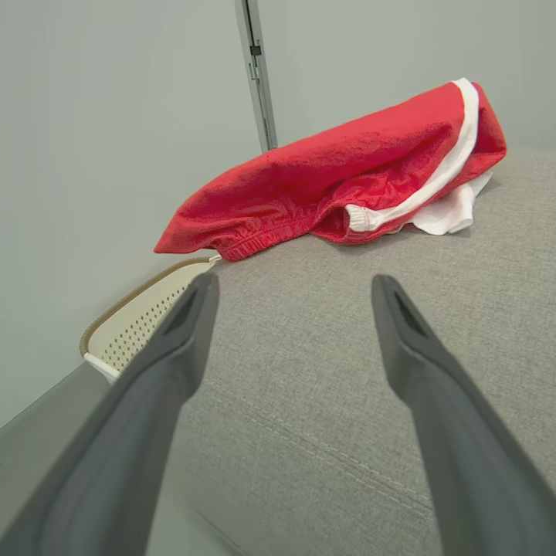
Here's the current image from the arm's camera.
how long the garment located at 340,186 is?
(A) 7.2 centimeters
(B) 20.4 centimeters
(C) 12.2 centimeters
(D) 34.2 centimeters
D
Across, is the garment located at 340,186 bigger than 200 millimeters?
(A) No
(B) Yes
A
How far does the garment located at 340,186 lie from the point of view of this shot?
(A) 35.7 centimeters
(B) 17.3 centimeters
A
